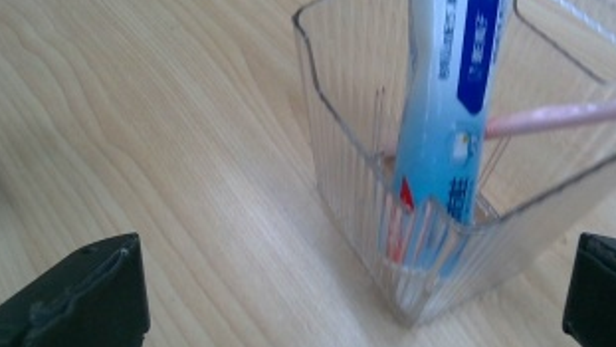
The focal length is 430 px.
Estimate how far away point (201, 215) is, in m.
0.243
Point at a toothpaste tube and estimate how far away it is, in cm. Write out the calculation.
Position in the image: (458, 10)
Endpoints: (407, 97), (484, 103)
Span in the image = √((484 − 407)² + (103 − 97)²) = 77 px
Physical span ≈ 2.7 cm
Depth = focal length × physical span / span in the image = 430 × 2.7 / 77 = 15.1 cm
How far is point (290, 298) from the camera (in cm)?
21.6
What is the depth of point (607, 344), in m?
0.079
